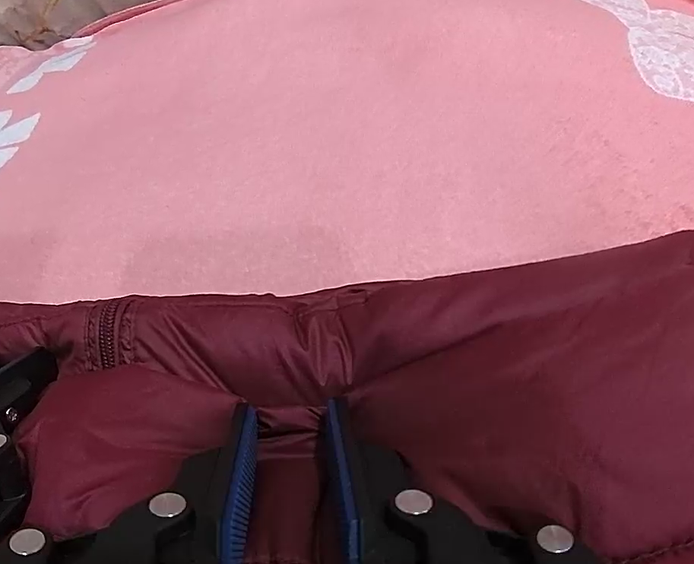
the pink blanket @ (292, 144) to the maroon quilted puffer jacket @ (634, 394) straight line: 20.3 cm
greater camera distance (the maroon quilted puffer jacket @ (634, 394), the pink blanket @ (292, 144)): the pink blanket
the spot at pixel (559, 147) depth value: 21.1 cm
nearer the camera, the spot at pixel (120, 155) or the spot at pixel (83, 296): the spot at pixel (83, 296)
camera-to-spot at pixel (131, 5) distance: 45.1 cm
